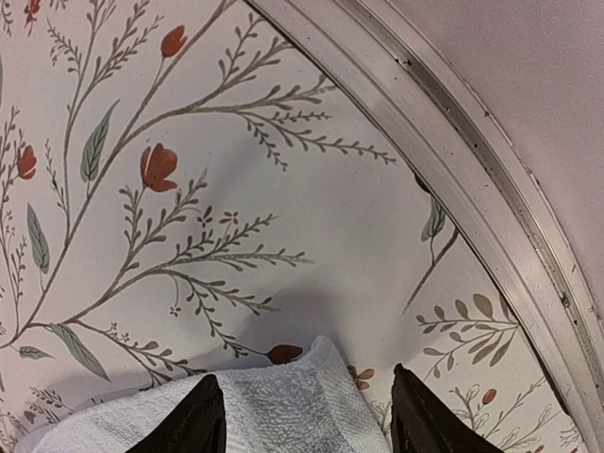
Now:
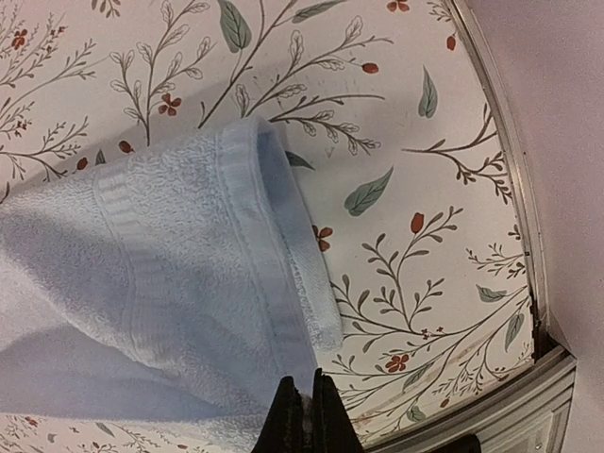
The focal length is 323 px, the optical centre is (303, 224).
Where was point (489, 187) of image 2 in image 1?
out of view
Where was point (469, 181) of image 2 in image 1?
out of view
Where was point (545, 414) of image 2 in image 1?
out of view
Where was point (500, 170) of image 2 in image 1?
out of view
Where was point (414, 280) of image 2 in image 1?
out of view
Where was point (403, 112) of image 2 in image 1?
out of view
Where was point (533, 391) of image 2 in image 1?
out of view
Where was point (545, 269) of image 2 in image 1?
out of view
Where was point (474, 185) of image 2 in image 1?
out of view
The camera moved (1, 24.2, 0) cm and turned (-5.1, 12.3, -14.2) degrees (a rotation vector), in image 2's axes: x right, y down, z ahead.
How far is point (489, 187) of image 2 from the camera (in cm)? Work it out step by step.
Match in image 1: out of view, so can't triangulate
Estimated depth ~ 16.3 cm
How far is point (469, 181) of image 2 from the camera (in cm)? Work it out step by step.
Match in image 1: out of view, so can't triangulate
Estimated depth ~ 16.1 cm
